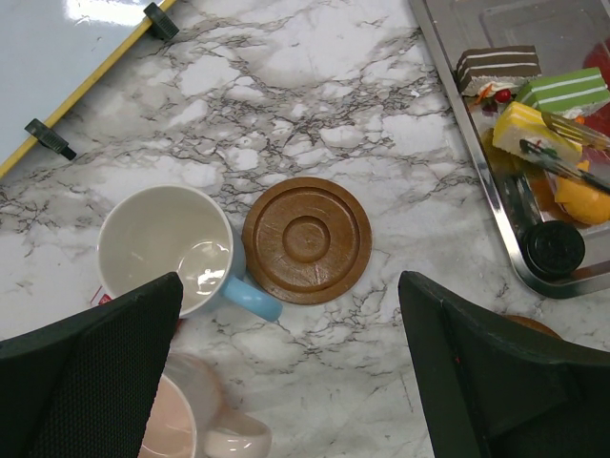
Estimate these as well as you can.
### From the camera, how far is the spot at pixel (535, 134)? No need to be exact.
30 cm

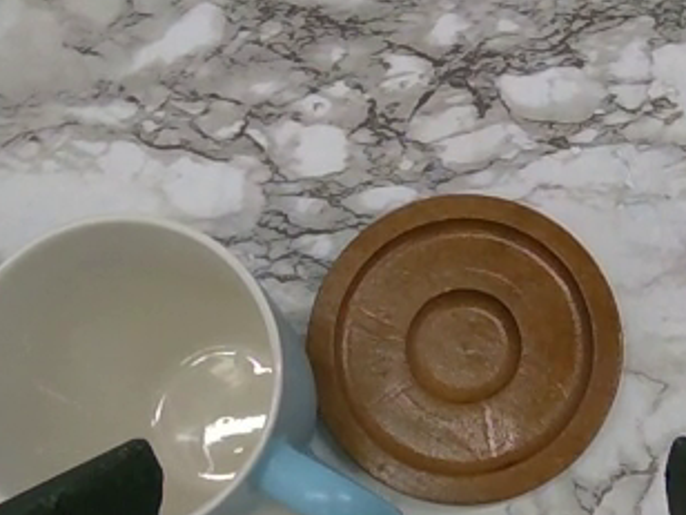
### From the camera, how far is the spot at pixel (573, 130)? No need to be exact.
33 cm

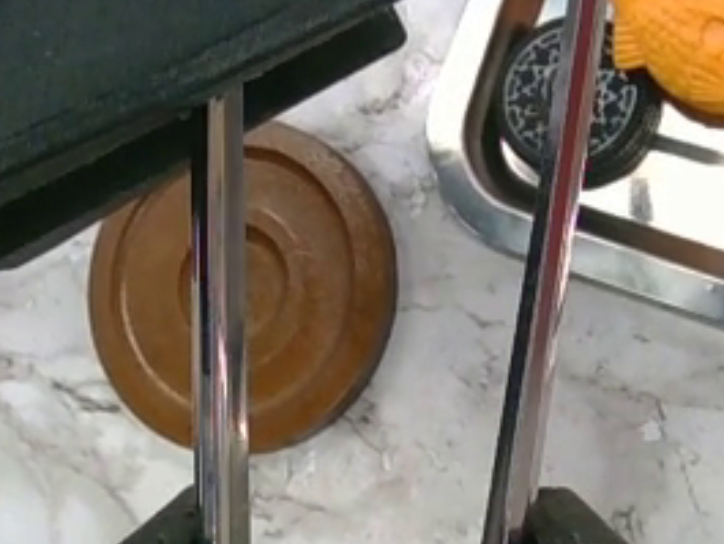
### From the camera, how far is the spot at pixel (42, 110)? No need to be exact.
12 cm

